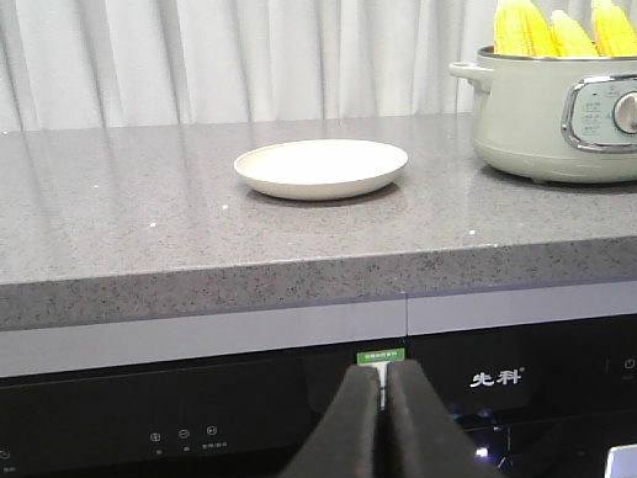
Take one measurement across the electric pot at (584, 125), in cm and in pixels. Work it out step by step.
Actual size ≈ 12.3 cm
Edge pixels: (583, 58), (586, 181)
Size in pixels = √((586 − 583)² + (181 − 58)²) = 123 px
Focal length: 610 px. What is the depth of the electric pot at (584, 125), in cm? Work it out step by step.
Depth = focal length × actual size ÷ size in pixels = 610 × 12.3 ÷ 123 = 61.0 cm
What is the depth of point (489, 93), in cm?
67.4
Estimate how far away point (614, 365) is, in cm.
60.5
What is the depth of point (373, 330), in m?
0.550
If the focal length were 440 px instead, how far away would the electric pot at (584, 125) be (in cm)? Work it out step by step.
Depth = focal length × actual size ÷ size in pixels = 440 × 12.3 ÷ 123 = 44.0 cm
